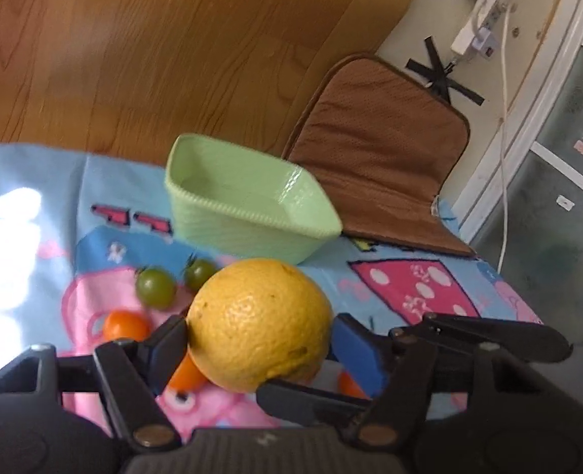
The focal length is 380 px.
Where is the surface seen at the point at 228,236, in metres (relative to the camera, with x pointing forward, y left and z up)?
(0.330, 0.055, 0.000)

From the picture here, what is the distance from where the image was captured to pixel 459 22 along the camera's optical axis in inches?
20.54

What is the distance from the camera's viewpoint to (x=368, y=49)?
0.495 metres

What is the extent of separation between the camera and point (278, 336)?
128 mm

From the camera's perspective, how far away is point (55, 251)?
0.245 metres

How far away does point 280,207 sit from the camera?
47.0cm

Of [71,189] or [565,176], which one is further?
[565,176]

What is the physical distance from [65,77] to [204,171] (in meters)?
0.217

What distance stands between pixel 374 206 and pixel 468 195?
32.9 cm

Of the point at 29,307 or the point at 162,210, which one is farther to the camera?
the point at 162,210

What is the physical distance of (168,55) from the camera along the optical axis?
1.322 feet

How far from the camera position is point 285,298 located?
13.5 centimetres

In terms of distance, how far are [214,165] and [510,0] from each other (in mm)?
547

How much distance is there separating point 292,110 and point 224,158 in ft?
0.474

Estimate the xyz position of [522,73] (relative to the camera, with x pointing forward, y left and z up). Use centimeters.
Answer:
(66.1, -51.7, 35.5)

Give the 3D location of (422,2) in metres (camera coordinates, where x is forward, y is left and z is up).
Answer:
(0.482, -0.210, 0.363)

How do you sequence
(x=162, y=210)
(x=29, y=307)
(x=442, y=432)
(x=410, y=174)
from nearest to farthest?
(x=442, y=432) → (x=29, y=307) → (x=162, y=210) → (x=410, y=174)

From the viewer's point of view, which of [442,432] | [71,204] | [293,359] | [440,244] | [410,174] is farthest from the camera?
[410,174]

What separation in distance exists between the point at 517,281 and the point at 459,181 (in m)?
0.258

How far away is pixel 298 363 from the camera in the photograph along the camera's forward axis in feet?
0.423

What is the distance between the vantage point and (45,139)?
14.66 inches

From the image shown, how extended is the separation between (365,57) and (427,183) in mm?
313
